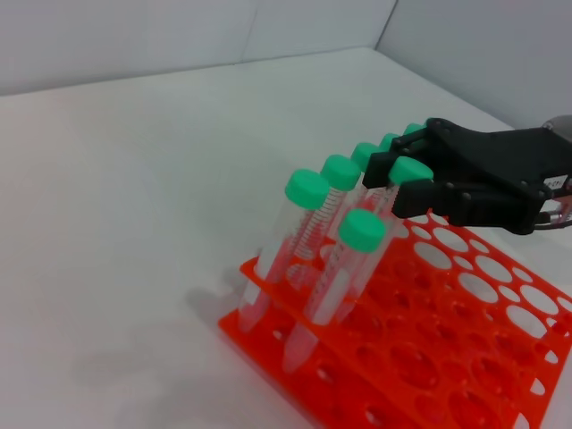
(1) Does the camera see point (259, 151) from a shorter distance than point (246, 62)?
Options: Yes | No
Solution: Yes
(2) camera to point (531, 68) distance pls
Options: 1.39 m | 0.85 m
Solution: 0.85 m
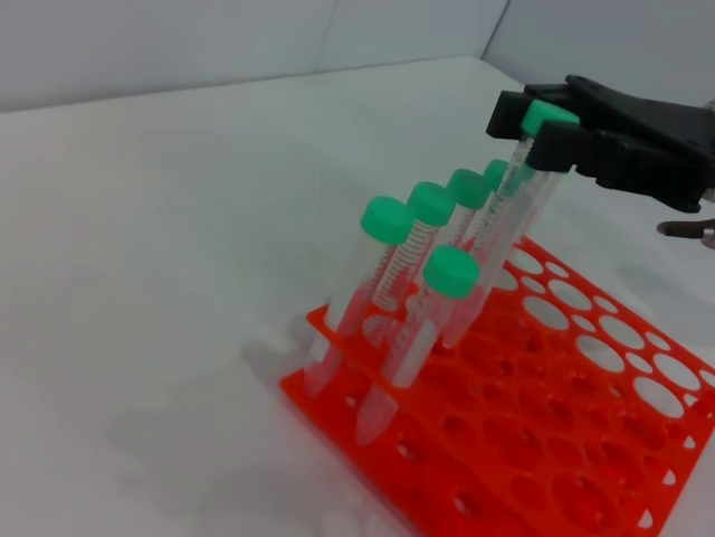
(3) Does the camera see point (523, 18) from a shorter distance than point (348, 519)?
Options: No | Yes
Solution: No
(4) camera to point (77, 137) distance pls
Options: 0.45 m | 0.31 m | 0.66 m
Solution: 0.45 m
